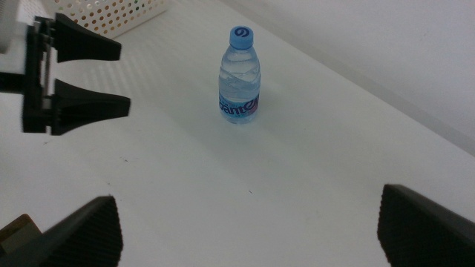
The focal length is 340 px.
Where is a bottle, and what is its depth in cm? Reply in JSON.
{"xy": [240, 71], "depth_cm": 48.1}
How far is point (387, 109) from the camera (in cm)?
61.7
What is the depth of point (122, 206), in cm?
48.5
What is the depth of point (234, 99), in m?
0.522
